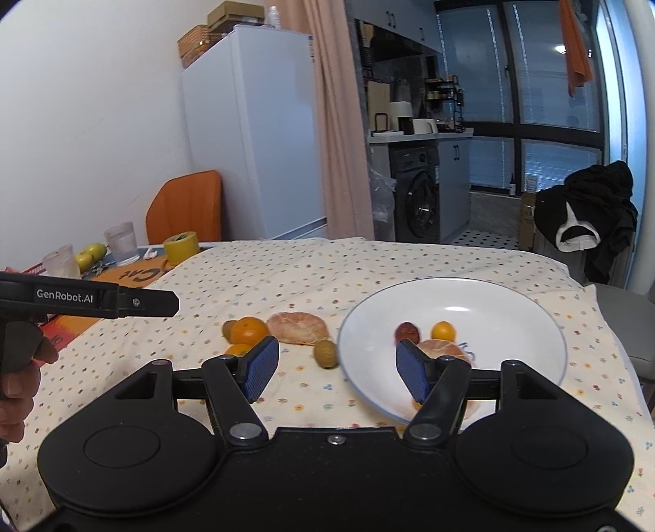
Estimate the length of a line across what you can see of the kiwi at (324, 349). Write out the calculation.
True size ≈ 2.8 cm
Opposite edges: (323, 339), (327, 369)
Size in the image = √((327 - 323)² + (369 - 339)²) = 30 px
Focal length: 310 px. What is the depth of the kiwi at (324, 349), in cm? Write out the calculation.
Distance = focal length · true size / size in the image = 310 · 2.8 / 30 = 28.9 cm
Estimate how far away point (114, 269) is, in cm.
63.9
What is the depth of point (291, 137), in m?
1.10
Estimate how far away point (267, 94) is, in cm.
97.3
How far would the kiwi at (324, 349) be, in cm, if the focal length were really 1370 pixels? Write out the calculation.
Distance = focal length · true size / size in the image = 1370 · 2.8 / 30 = 127.9 cm
